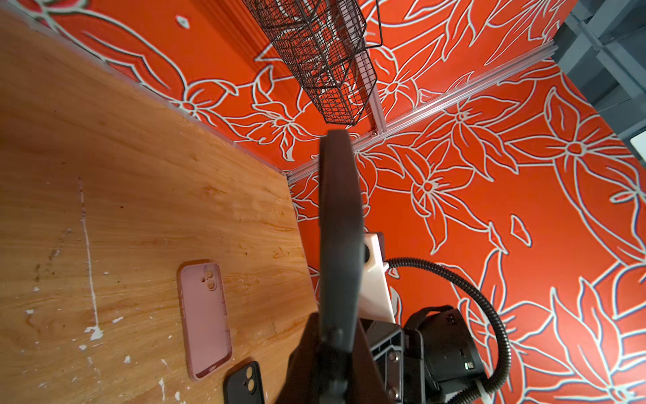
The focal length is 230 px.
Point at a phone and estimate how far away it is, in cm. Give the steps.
Position in the image: (207, 338)
Endpoints: (182, 323), (226, 317)
Apparent size = √((226 − 182)² + (323 − 317)²) = 44 px
Real size ≈ 7.2 cm
Distance from the camera = focal length × real size ÷ apparent size = 230 × 7.2 ÷ 44 = 37.6 cm
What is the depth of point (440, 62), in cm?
62.0
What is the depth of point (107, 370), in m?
0.242
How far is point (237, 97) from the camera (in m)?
0.531
